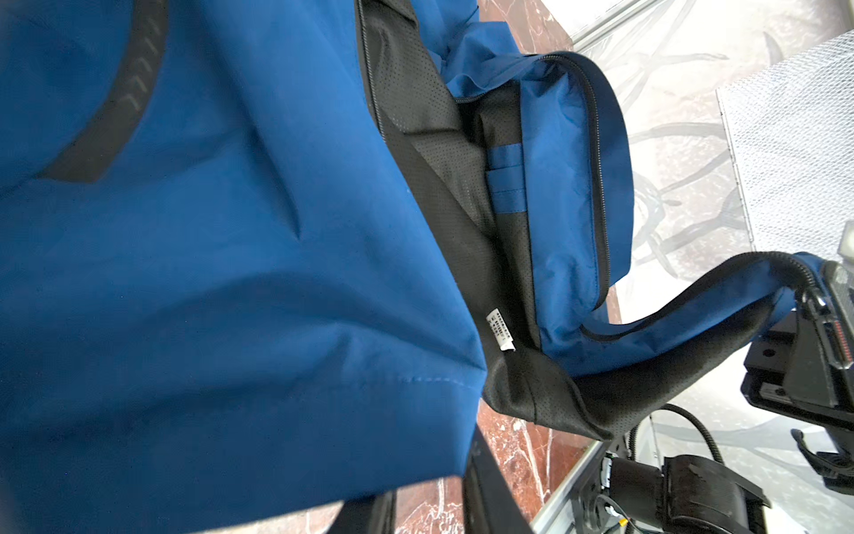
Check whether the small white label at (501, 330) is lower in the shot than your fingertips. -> No.
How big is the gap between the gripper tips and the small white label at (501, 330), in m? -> 0.190 meters away.
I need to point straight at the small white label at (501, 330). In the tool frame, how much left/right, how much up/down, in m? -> Move the gripper 0.072 meters to the right and 0.083 meters down.
